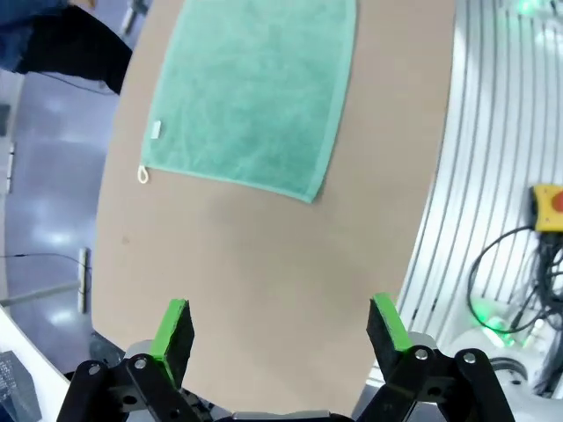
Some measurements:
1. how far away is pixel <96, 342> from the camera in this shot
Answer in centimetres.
131.9 cm
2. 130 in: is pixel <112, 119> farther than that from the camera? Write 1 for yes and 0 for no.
0
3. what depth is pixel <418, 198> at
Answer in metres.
0.402 m
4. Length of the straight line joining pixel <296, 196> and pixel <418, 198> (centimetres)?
17.1 cm
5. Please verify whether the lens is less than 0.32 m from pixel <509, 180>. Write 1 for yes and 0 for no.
0
